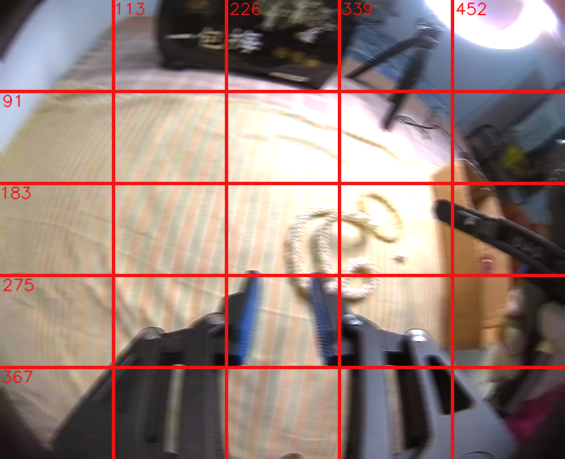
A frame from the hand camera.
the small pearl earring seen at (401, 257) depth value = 202mm
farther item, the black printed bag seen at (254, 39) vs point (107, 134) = The black printed bag seen at (254, 39)
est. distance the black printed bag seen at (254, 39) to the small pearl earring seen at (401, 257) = 296mm
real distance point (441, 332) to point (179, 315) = 292mm
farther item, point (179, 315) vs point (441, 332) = Point (441, 332)
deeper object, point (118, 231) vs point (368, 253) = Point (368, 253)
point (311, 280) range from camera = 115mm
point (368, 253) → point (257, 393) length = 156mm
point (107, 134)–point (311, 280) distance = 217mm
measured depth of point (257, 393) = 125mm
